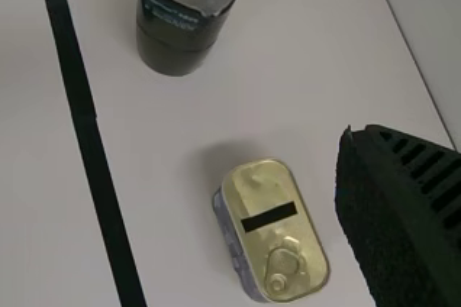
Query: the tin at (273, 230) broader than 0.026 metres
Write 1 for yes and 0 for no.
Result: 1
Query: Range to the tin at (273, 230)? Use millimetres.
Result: 408
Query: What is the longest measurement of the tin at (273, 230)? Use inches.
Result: 3.9
